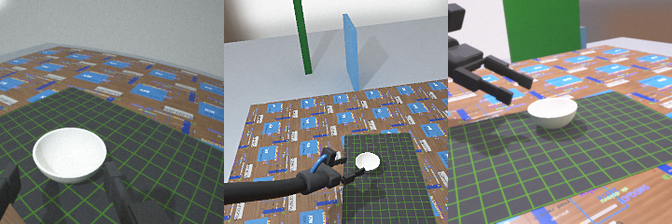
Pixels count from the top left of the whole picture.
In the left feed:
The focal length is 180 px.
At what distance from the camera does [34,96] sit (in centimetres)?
39.0

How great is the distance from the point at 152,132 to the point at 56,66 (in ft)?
1.39

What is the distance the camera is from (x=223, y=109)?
16.47 inches

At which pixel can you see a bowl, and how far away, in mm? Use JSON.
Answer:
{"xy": [69, 155], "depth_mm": 240}

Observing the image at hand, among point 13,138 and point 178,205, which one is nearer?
point 178,205

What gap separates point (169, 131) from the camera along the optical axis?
318mm

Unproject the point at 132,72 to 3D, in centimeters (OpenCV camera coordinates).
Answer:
(6.6, -12.6, 58.3)

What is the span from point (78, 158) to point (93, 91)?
0.741 feet

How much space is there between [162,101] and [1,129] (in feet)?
1.13

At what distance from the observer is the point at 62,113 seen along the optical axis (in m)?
0.34

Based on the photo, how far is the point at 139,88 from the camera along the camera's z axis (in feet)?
1.55

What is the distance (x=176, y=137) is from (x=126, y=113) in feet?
0.35

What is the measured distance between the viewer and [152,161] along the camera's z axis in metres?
0.25

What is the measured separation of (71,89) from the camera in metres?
0.43

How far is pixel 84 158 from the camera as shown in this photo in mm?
238

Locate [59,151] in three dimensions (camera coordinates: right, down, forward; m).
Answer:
(-0.070, 0.054, 0.238)
